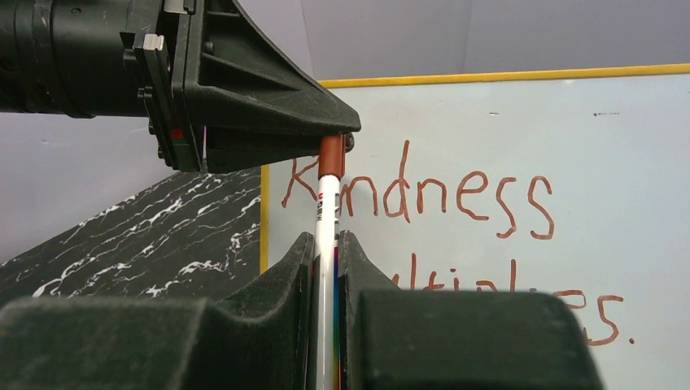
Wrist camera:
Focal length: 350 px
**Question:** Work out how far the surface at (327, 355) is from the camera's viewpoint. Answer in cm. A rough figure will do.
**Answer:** Roughly 10 centimeters.

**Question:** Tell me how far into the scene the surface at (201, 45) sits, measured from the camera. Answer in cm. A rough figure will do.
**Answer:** That's 15 centimeters.

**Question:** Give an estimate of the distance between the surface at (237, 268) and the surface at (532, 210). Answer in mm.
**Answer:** ~354 millimeters

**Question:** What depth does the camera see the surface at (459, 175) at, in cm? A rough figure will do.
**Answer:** It's about 25 centimeters away.

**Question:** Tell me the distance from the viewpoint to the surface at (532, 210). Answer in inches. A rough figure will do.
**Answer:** Approximately 9 inches.

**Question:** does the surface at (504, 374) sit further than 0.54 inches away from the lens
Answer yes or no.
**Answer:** yes

